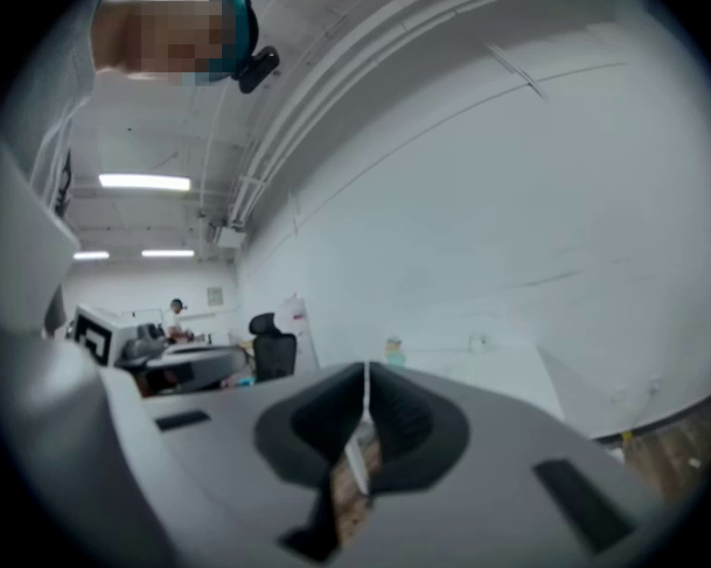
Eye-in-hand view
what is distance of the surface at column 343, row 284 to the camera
Approximately 1.480 metres.
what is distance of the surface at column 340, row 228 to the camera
Approximately 1.463 metres.
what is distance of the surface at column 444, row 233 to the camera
Approximately 0.874 metres.
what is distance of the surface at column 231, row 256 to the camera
Approximately 5.157 metres.
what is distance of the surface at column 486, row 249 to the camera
Approximately 0.731 metres.
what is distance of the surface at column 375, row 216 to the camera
Approximately 1.194 metres.
